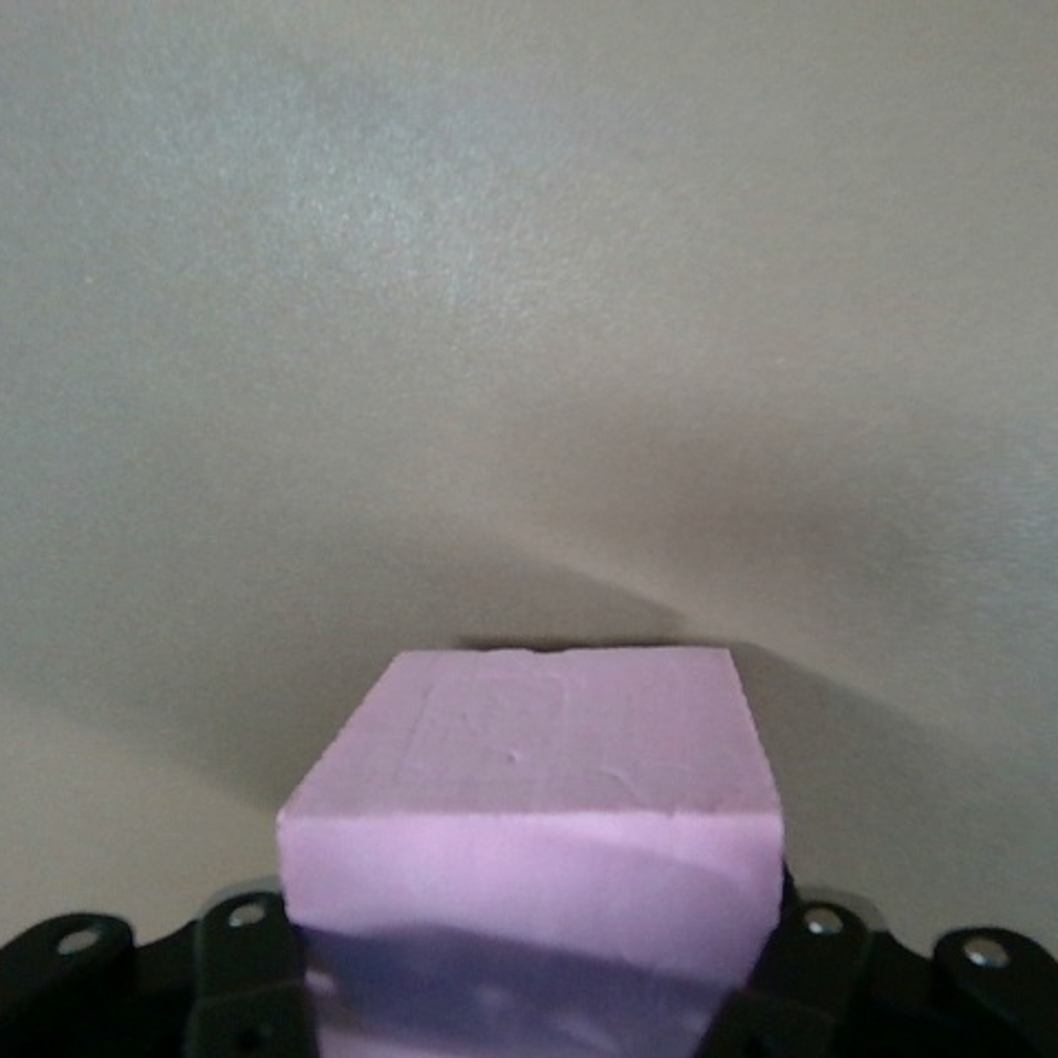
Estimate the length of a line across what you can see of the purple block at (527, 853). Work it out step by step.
True span ~ 6.3 cm
Edge pixels: (281, 857), (781, 849)
Span in the image = sqrt((781 - 281)**2 + (857 - 849)**2) = 500 px
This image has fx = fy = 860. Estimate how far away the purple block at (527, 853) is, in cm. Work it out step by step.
Distance from the camera = focal length * true span / span in the image = 860 * 6.3 / 500 = 10.8 cm
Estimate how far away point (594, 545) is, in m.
0.172
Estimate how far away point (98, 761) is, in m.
0.192
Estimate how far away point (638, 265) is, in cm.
16.0
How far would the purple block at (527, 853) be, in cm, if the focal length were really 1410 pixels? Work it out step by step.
Distance from the camera = focal length * true span / span in the image = 1410 * 6.3 / 500 = 17.8 cm
